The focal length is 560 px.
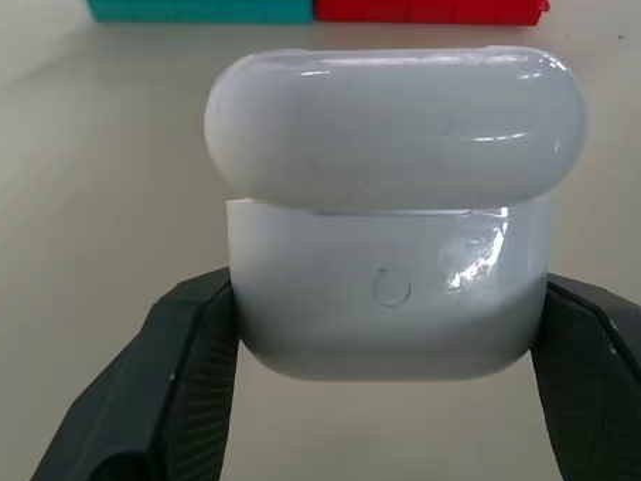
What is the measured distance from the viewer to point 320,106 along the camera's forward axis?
75 mm

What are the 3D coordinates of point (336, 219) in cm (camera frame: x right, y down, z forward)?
(0.2, -0.3, 8.1)

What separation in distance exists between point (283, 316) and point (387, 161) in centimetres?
2.8

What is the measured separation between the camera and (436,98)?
2.97 inches

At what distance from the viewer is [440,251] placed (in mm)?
80

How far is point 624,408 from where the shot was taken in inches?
2.49

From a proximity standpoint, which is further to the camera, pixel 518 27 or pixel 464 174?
pixel 518 27

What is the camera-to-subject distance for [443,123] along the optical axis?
75 mm

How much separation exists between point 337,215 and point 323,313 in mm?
14

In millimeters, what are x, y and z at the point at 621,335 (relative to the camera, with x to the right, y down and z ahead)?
(37, 12, 67)

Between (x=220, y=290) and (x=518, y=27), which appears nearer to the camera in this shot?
(x=220, y=290)

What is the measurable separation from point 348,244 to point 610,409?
0.132 feet

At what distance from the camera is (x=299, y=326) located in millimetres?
84

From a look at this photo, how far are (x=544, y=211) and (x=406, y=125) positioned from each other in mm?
27

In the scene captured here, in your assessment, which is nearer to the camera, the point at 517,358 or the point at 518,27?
the point at 517,358

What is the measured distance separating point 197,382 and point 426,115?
46 mm

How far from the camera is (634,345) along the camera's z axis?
0.065 m

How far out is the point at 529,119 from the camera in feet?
0.247

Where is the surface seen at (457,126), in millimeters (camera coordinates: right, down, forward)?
(18, -15, 75)

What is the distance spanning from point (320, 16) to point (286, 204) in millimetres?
214

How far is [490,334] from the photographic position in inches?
3.23
